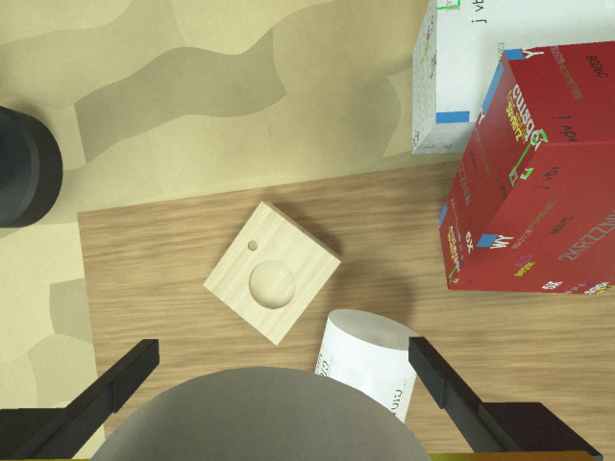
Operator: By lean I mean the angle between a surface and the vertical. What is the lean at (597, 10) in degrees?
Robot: 90 degrees
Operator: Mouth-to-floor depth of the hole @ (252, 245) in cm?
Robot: 0.3 cm
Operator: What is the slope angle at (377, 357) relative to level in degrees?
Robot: 3 degrees
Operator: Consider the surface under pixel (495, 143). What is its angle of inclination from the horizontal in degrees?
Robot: 90 degrees
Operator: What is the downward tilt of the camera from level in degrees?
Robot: 80 degrees
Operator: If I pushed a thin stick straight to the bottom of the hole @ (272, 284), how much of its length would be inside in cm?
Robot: 0.5 cm
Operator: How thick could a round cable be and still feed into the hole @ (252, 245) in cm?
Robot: 0.7 cm
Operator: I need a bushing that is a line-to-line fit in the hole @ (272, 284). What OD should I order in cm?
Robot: 3.1 cm
